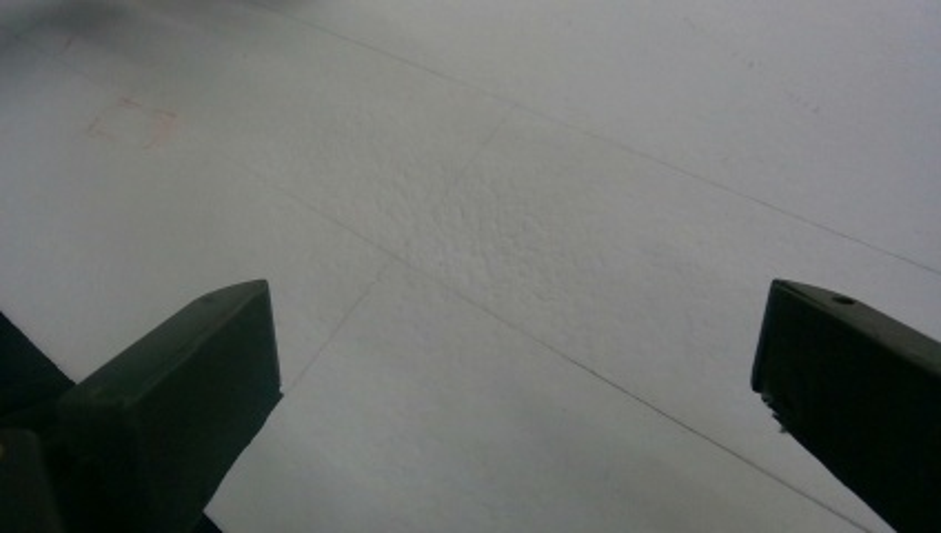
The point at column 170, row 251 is 0.0 cm above the table.
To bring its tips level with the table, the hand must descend 6.6 cm.
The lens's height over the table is 17.0 cm.
